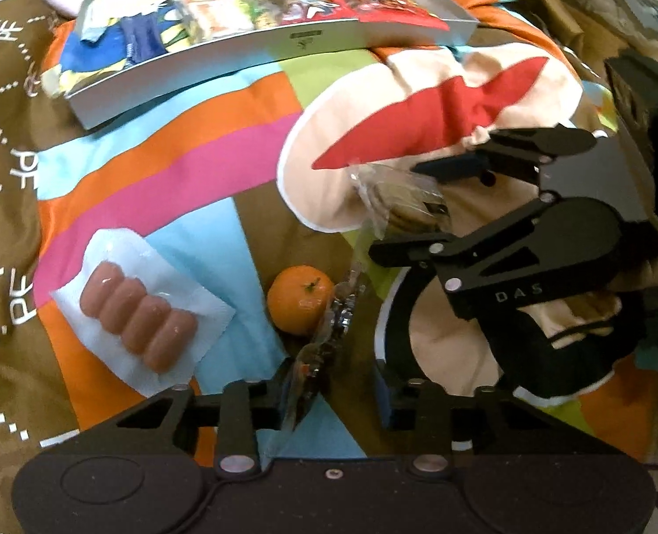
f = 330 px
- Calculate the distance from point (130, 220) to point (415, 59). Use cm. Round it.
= 25
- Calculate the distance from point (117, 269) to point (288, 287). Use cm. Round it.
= 9
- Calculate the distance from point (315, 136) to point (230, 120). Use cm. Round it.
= 6
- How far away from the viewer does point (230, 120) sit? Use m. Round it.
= 0.19
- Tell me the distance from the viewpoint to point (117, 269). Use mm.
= 146
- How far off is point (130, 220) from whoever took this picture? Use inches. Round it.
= 6
